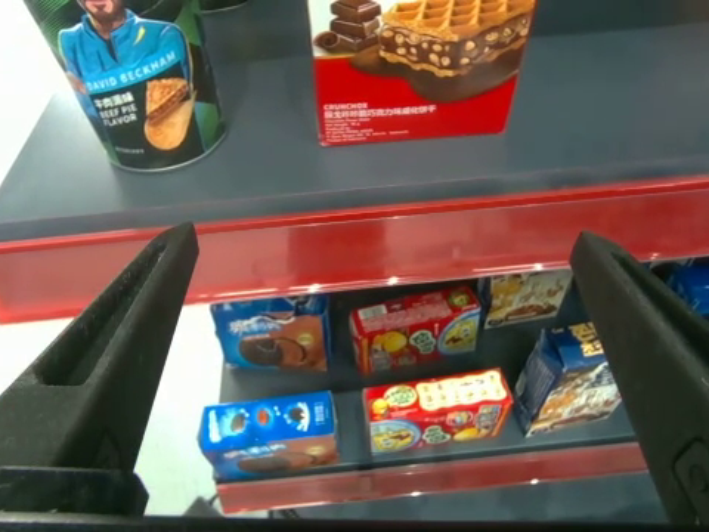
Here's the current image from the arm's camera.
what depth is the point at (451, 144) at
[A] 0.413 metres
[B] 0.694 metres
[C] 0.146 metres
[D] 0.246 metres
D
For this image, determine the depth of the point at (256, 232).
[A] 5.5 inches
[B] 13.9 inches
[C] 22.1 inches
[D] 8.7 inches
D
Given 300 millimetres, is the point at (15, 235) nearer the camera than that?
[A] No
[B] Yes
B
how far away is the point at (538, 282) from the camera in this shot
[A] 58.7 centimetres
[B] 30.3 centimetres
A
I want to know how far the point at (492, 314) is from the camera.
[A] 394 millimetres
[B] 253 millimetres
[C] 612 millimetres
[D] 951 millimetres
C
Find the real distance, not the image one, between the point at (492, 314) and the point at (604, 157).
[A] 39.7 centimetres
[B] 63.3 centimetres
A
